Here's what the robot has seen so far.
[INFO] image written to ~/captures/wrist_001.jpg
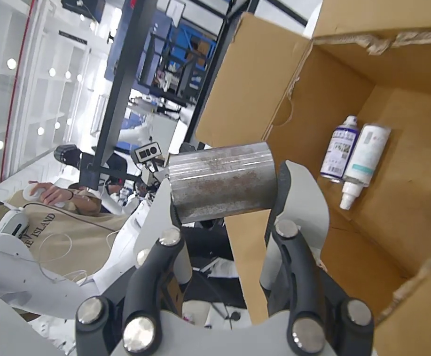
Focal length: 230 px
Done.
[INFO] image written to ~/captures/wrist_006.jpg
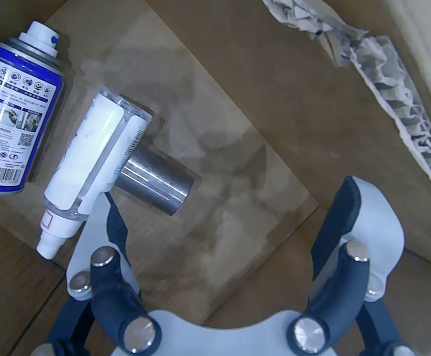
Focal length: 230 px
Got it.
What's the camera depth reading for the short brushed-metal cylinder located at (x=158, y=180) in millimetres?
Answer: The depth is 179 mm.
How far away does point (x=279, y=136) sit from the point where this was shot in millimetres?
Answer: Close to 185 mm.
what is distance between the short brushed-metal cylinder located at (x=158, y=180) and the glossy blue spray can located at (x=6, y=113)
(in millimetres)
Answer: Somewhere around 102 mm.
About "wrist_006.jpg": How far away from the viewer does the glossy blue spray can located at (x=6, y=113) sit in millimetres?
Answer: About 143 mm.
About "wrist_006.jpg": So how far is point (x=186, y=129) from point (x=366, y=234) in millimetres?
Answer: The distance is about 161 mm.
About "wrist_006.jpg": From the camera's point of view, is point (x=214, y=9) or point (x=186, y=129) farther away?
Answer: Point (x=186, y=129), it's more distant.
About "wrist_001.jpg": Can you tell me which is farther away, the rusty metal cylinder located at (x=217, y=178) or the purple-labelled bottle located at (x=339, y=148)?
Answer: The purple-labelled bottle.
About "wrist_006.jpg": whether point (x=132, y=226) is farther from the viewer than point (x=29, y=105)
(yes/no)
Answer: yes
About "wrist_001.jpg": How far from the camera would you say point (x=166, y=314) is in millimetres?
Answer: That's 67 mm.
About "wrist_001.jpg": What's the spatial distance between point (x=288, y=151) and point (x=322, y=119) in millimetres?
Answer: Around 84 mm, point to point.
